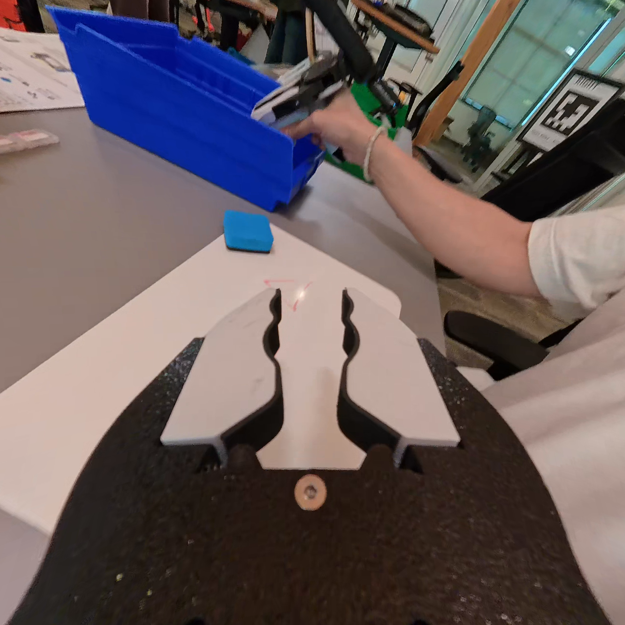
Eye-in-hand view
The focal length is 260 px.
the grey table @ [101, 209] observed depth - 264mm.
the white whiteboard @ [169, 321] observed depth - 215mm.
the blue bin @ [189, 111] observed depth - 299mm.
